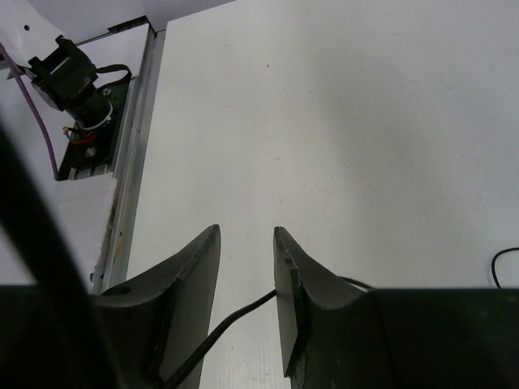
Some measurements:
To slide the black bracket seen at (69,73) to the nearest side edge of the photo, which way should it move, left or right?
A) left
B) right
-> A)
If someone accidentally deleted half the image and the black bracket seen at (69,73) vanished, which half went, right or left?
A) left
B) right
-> A)
